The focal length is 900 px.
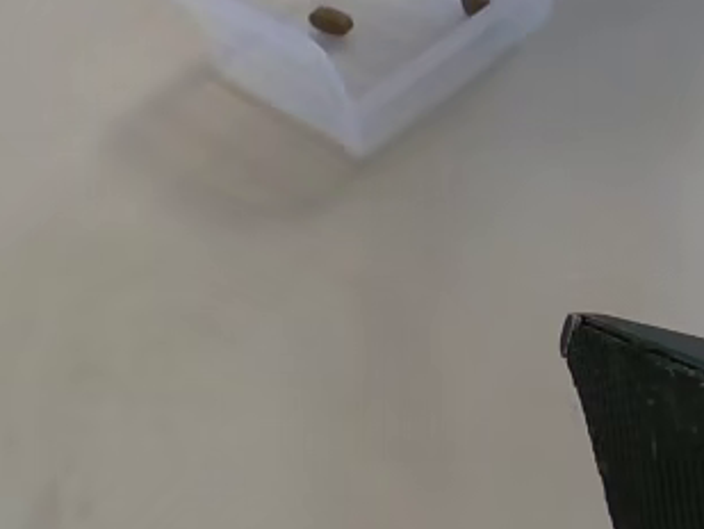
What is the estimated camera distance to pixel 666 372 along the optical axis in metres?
0.087

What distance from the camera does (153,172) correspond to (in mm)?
349

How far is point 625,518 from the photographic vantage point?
96 millimetres

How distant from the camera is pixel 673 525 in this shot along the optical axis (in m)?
0.086

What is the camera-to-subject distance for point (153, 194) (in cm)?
33.9
